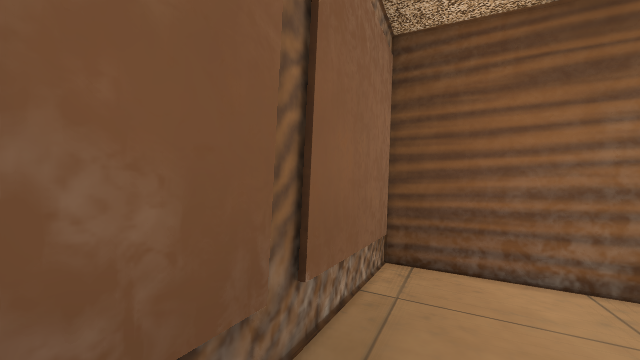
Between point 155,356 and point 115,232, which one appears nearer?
point 115,232

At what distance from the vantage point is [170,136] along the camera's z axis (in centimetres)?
21.7

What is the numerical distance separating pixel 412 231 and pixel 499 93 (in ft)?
1.840

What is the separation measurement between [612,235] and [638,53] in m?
0.525

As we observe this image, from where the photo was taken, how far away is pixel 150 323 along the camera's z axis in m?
0.206

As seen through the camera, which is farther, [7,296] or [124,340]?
[124,340]

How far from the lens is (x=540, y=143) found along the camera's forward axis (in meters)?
0.848

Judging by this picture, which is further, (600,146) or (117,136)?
(600,146)

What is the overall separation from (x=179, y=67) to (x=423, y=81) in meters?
0.983

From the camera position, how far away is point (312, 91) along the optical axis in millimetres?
441

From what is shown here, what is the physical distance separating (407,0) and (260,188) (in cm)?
88.6

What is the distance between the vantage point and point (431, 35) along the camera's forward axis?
1011mm

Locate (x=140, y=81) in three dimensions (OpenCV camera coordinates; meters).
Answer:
(-0.131, -0.072, 0.195)

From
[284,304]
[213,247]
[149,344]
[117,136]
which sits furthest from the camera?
[284,304]

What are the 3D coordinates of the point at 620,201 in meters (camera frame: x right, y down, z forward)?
(0.857, 0.061, 0.761)

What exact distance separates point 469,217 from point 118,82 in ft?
3.308

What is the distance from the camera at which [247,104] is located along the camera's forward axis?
0.297 meters

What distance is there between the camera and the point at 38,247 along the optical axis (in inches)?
5.85

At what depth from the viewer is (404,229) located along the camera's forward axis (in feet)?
3.332

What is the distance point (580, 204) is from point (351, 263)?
72.0cm

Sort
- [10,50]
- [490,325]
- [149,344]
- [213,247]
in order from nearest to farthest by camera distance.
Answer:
1. [10,50]
2. [149,344]
3. [213,247]
4. [490,325]

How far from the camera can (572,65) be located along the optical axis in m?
0.824

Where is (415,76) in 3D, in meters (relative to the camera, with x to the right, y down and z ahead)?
(0.368, -0.399, 1.028)
